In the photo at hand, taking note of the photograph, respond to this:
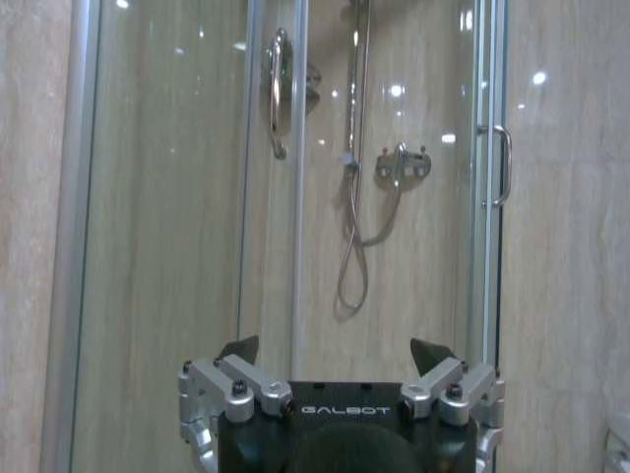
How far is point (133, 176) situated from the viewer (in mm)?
760

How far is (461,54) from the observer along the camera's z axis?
1.248m

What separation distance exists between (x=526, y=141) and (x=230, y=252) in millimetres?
1118

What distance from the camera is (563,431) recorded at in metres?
1.081

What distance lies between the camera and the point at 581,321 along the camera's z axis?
109.2 cm

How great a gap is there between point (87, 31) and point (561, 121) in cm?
144.4

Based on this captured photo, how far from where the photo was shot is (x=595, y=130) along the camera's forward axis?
1124 mm

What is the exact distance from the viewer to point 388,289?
1275mm

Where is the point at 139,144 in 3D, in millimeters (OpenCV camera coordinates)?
(-438, -167, 769)

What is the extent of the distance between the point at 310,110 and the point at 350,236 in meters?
0.453

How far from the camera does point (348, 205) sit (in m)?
1.342

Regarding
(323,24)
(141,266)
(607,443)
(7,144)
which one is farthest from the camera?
(323,24)

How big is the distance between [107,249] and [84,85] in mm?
268

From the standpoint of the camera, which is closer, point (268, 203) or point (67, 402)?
point (67, 402)

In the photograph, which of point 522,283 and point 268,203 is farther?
point 268,203

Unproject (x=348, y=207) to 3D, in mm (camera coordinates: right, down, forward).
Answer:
(115, -94, 1341)

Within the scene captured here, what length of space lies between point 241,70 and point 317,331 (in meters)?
0.831

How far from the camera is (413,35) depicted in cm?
132.0

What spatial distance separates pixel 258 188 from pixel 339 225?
35.7 cm

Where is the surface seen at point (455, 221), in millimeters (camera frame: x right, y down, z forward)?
(508, -46, 1220)

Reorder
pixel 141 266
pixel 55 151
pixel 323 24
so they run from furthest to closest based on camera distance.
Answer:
pixel 323 24 → pixel 141 266 → pixel 55 151

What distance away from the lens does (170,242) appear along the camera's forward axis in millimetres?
737

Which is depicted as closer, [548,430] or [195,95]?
[195,95]
